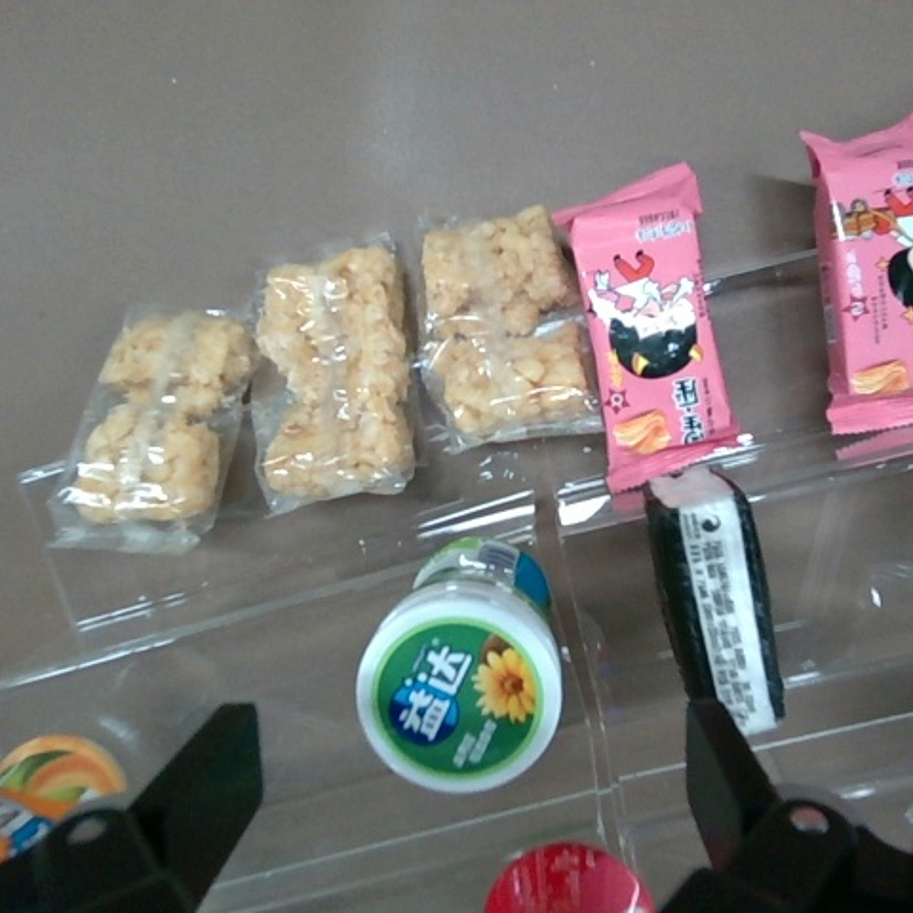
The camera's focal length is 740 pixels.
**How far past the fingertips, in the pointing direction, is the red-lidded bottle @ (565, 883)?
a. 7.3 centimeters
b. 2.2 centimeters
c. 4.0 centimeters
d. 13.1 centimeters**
c. 4.0 centimeters

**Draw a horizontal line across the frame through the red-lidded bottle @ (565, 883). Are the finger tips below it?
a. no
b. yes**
a. no

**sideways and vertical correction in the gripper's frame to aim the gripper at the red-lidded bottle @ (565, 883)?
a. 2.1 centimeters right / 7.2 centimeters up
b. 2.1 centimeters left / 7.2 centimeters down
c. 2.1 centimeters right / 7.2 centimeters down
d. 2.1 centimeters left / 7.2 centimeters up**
c. 2.1 centimeters right / 7.2 centimeters down

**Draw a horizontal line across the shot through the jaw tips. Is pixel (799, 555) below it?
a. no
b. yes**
a. no

